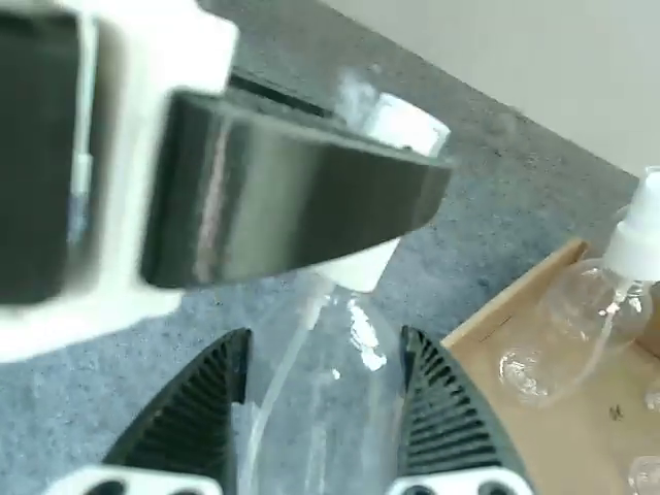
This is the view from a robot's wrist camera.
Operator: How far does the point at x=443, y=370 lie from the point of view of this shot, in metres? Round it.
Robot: 0.10 m from the camera.
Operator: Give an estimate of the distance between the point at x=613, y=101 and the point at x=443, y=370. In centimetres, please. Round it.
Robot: Looks like 40 cm.
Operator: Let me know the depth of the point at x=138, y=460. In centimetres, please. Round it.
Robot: That's 8 cm.
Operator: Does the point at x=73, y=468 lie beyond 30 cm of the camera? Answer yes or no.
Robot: no
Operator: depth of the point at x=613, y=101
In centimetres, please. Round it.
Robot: The point at x=613, y=101 sits about 40 cm away.
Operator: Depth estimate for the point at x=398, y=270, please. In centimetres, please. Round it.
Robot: It's 32 cm away.
